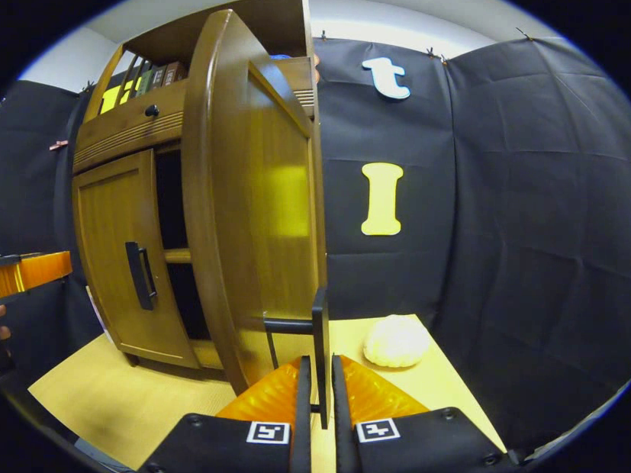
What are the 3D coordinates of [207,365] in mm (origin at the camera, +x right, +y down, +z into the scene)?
(-253, 338, 453)

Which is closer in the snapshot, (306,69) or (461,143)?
(306,69)

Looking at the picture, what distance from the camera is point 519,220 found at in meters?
0.629

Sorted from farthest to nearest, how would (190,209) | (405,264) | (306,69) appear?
(405,264)
(306,69)
(190,209)

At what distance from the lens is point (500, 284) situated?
0.715m

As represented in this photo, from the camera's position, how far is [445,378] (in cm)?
45.3

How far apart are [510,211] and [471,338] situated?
63.2 cm

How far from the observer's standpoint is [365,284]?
40.12 inches

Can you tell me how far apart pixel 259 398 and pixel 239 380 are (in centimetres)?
4.3

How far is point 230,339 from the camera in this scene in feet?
0.378

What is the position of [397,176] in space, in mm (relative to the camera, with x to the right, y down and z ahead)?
(330, -275, 916)

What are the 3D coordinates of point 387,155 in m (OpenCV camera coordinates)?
(0.288, -0.370, 0.896)

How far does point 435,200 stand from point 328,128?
0.555 m

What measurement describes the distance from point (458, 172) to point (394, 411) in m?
1.102

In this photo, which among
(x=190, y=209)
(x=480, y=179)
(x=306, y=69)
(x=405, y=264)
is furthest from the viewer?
(x=405, y=264)

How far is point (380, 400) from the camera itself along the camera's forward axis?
0.080 metres

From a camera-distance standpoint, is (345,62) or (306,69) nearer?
(306,69)

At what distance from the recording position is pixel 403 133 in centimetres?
87.8

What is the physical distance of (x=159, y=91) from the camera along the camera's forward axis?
1.026 ft

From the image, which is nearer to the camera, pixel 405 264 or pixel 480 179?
pixel 480 179

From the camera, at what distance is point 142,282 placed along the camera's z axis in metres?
0.354

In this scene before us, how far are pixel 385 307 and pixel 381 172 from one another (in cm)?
68.0

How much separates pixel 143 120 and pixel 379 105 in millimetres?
868
